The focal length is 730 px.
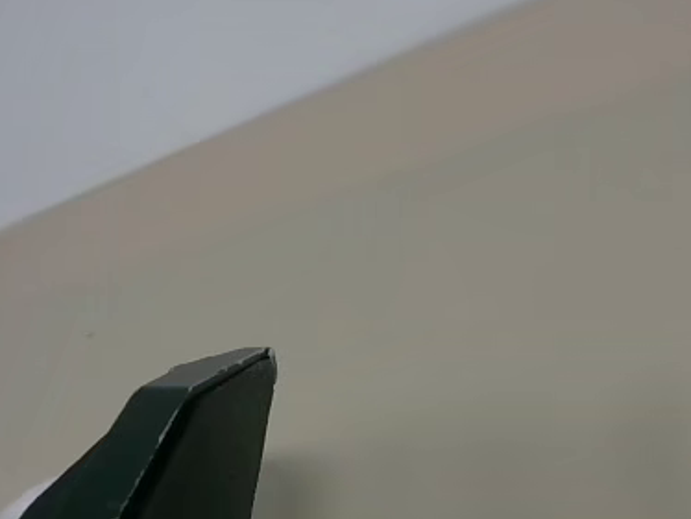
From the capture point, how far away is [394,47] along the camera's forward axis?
20.57 inches

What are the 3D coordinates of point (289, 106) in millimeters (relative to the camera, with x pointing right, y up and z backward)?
(-43, 121, -590)

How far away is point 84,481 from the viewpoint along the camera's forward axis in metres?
0.067

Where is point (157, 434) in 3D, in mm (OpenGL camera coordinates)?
(-18, -17, -71)

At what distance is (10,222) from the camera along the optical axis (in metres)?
0.790

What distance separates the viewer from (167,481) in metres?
0.069

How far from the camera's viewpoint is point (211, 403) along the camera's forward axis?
0.079 m

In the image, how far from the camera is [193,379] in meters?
0.083

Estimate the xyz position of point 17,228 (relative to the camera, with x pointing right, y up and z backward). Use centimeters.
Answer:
(-33.3, 3.1, -78.5)

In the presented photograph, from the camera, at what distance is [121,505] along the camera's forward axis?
6.4 cm

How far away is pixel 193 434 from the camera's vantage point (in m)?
0.074

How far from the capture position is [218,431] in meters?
0.081
